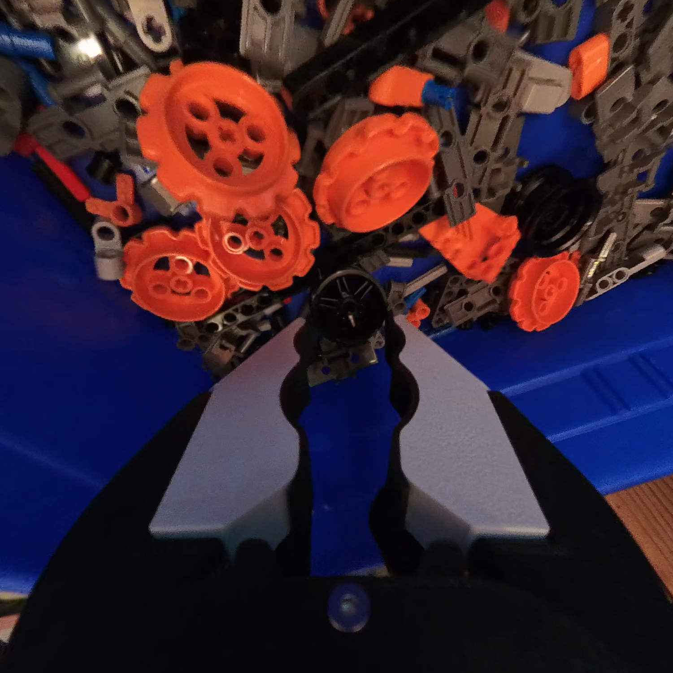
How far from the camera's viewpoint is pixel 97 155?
0.110 m

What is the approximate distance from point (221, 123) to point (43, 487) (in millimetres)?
99

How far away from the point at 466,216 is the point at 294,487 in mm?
109

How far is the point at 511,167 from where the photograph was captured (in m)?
0.131

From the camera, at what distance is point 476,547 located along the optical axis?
59 mm

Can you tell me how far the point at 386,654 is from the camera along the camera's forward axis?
42 mm

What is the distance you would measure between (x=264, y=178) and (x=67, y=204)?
0.214 ft

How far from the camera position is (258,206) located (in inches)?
4.00

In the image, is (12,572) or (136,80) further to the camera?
(136,80)

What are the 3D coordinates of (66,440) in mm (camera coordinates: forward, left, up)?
(96, 70, -27)

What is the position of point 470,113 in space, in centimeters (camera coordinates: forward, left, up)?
(11.5, -4.2, 7.0)

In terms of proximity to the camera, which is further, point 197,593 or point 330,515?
point 330,515

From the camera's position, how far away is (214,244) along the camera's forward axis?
12.1cm

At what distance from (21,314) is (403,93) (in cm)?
11.4

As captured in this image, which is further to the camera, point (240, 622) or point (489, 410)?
point (489, 410)

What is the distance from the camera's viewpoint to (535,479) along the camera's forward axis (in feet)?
0.222

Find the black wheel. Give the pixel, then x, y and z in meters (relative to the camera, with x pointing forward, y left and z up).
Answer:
[347, 305], at (0.144, -0.005, 0.012)

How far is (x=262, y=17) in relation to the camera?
0.086m
